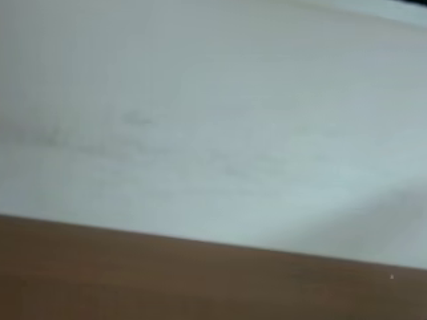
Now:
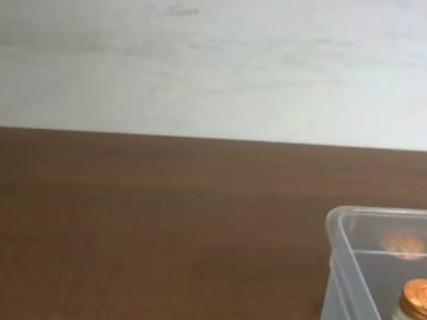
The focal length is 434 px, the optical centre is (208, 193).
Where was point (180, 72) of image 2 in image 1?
[130, 172]
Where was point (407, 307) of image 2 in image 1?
out of view
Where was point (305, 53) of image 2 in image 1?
[245, 166]
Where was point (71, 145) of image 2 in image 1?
[15, 233]
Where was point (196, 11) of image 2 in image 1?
[150, 121]
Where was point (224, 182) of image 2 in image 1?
[162, 282]
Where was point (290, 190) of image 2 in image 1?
[224, 294]
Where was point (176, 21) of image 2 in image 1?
[131, 128]
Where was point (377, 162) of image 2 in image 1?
[305, 269]
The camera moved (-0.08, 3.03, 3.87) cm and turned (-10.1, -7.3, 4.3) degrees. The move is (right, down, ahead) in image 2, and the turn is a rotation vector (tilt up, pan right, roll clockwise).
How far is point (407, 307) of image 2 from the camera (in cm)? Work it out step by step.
In image 1: out of view, so can't triangulate
Depth ≈ 28.5 cm
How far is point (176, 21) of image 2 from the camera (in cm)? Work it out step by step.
In image 1: (131, 128)
Lens distortion: small
With the camera's turn undone = (131, 128) rotated by (10.1, 7.3, -4.3) degrees = (177, 53)
Disparity in y = 53 − 21 = 32 px
Pixels from centre = 53 − 193 = -140 px
Depth = (focal length × move down − pixels from centre × move ahead) / disparity = (434 × 3.03 − (-140) × 3.87) / 32 = (1315.02 − (-541.8)) / 32 = 1856.82 / 32 = 58.0 cm
